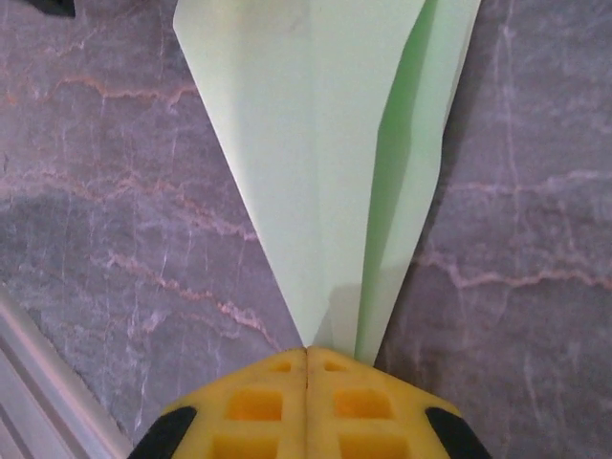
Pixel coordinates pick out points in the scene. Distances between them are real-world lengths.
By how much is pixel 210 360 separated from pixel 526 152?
0.100m

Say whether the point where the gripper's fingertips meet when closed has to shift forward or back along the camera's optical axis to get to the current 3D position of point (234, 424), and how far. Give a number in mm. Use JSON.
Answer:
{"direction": "back", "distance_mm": 34}

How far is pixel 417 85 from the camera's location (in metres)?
0.082

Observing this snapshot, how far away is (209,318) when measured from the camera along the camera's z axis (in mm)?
114

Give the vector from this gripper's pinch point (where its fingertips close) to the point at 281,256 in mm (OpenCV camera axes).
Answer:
(-8, -27, 9)

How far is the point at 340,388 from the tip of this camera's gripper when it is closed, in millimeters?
23

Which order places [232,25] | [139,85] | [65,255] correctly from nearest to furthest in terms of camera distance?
[232,25], [139,85], [65,255]

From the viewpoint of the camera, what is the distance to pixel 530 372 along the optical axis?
0.072 meters

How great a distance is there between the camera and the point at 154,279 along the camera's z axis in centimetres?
12.8

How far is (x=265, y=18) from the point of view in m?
0.106

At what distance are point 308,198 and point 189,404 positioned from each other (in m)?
0.055

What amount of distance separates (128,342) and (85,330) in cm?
2.8

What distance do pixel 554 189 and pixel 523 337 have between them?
29 millimetres

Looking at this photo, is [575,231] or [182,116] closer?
[575,231]

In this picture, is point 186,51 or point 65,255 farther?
point 65,255

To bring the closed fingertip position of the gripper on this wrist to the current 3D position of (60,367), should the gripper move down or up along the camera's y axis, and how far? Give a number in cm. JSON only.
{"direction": "down", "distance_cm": 2.5}

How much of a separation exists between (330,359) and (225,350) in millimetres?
42

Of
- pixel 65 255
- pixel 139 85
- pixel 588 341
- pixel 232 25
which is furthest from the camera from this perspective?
pixel 65 255

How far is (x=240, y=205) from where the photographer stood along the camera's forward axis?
110mm

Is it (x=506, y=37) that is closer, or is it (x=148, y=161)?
(x=506, y=37)

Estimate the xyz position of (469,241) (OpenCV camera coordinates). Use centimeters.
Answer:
(3.3, 0.3, 7.8)

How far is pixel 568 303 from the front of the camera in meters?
0.069

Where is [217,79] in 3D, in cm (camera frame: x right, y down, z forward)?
(-2.9, -4.6, 11.6)

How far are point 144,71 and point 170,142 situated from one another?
3.2cm

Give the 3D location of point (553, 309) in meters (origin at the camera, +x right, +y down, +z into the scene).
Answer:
(0.046, 0.016, 0.070)

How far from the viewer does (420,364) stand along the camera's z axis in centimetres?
8.2

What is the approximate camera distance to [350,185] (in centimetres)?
9.1
